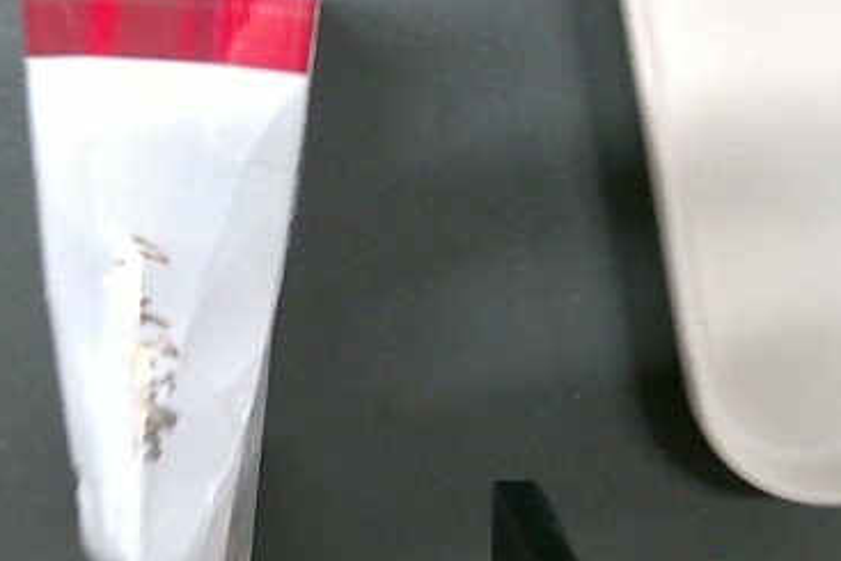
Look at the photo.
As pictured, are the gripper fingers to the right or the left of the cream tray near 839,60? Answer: left
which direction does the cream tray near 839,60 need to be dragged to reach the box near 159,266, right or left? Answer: left
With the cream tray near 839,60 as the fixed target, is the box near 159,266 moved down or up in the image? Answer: up
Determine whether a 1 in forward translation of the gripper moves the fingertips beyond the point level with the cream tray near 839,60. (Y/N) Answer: N
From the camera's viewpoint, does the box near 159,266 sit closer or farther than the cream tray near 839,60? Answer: closer
